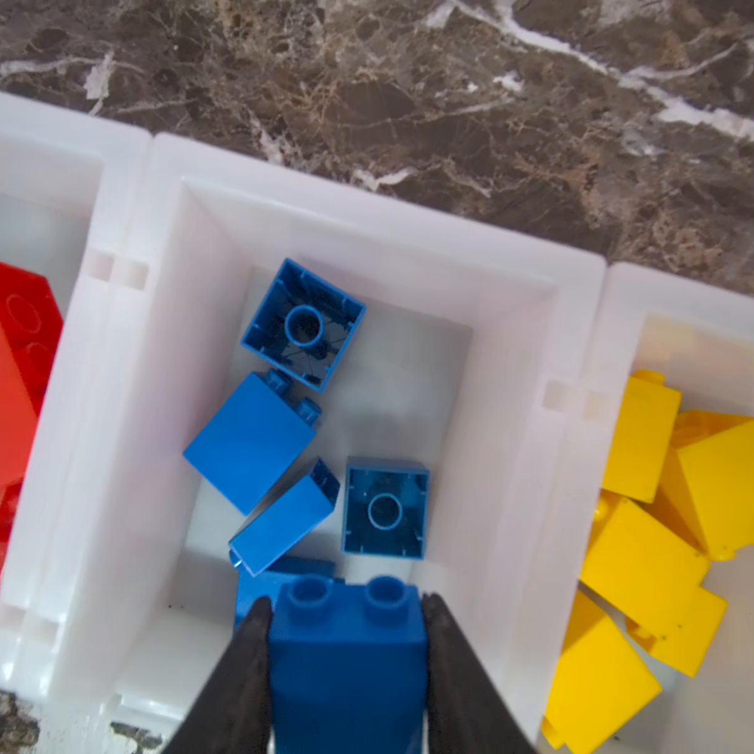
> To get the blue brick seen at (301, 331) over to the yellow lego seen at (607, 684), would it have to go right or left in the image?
right
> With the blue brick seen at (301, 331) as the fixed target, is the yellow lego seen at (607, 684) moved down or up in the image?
up
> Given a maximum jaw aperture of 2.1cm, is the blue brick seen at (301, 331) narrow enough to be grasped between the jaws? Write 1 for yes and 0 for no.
0
